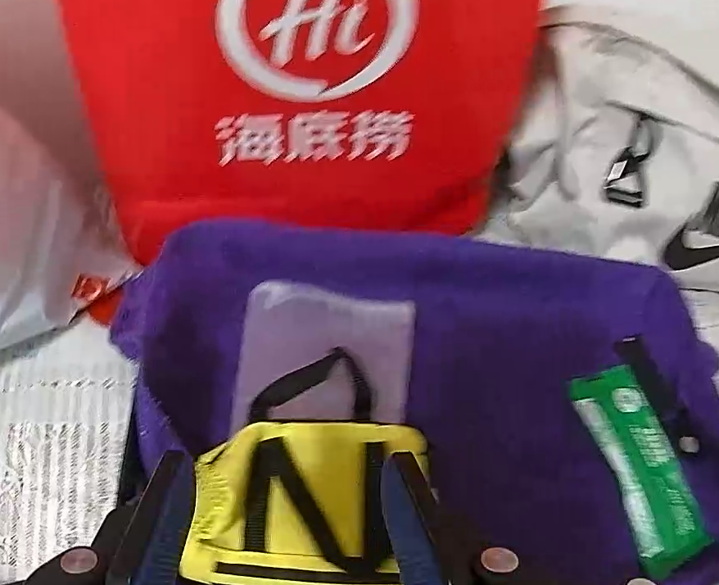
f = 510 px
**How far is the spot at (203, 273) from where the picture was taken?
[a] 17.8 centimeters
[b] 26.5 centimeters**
b

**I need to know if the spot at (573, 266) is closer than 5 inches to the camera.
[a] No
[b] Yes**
a

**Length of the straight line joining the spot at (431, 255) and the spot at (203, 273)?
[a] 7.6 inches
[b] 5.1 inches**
b

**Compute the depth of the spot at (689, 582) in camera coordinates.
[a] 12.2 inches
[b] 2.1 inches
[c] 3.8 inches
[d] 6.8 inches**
d

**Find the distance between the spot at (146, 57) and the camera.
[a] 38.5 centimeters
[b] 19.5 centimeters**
b

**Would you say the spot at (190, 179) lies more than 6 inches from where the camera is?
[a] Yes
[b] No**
a

